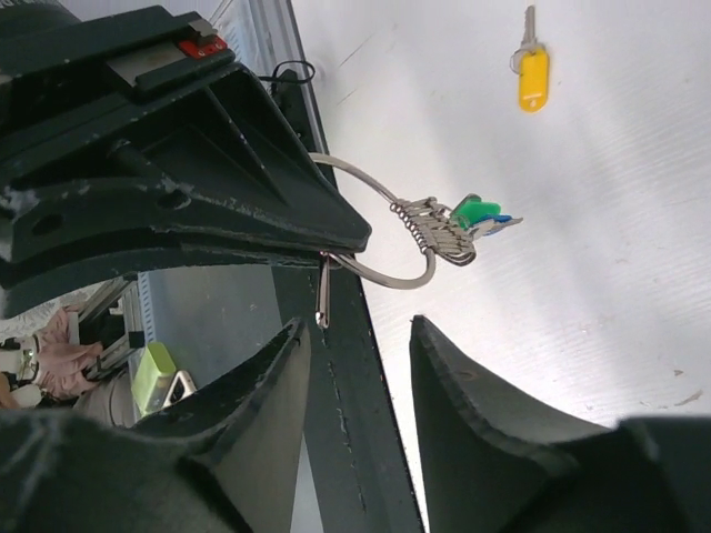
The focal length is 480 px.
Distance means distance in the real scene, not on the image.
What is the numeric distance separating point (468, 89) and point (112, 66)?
1.106 ft

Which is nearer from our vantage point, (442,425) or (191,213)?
(442,425)

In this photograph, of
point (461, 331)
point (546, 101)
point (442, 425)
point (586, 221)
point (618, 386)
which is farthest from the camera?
point (461, 331)

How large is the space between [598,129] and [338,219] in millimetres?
245

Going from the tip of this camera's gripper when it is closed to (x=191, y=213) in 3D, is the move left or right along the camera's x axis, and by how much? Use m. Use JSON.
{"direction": "left", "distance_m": 0.051}

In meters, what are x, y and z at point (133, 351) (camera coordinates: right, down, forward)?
(-0.382, 0.147, 0.829)

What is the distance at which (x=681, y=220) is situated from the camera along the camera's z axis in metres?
0.30

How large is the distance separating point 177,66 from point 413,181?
31.5cm

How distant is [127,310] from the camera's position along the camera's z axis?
87.9 centimetres

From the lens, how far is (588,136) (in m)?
0.34

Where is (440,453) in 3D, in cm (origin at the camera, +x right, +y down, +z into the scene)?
(1.6, 3.5, 8.9)

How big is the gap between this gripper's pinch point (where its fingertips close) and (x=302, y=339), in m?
0.03

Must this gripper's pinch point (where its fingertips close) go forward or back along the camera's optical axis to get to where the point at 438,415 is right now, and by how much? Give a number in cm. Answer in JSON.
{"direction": "back", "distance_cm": 5.7}

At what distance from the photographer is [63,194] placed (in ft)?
0.37

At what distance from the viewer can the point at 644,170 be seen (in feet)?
1.03

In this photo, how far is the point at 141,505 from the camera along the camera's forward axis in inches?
1.71

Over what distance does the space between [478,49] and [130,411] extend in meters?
0.84

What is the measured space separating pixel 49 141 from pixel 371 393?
390 mm

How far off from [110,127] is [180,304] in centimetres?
65.9

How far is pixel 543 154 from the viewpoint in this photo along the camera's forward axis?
361mm

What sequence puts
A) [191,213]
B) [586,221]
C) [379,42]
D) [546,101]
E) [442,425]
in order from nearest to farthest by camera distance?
[442,425] → [191,213] → [586,221] → [546,101] → [379,42]

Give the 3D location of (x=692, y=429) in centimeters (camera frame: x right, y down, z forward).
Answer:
(2.3, 1.1, 3.2)

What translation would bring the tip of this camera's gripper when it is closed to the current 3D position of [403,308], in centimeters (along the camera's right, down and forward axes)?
(4.3, 2.0, 29.5)

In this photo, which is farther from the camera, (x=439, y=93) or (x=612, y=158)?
(x=439, y=93)

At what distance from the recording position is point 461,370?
9.8cm

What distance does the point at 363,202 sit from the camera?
489mm

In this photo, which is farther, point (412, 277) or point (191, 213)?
point (412, 277)
